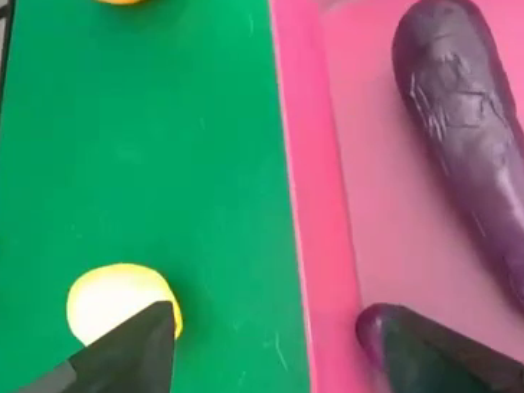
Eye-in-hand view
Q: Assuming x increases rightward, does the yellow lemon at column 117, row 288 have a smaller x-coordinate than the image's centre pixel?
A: yes
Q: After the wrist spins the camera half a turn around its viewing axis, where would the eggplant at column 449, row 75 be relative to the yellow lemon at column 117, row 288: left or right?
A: left
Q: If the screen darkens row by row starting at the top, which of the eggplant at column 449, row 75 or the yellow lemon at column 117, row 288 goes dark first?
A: the eggplant
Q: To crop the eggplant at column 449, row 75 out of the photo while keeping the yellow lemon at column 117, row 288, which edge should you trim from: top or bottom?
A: top
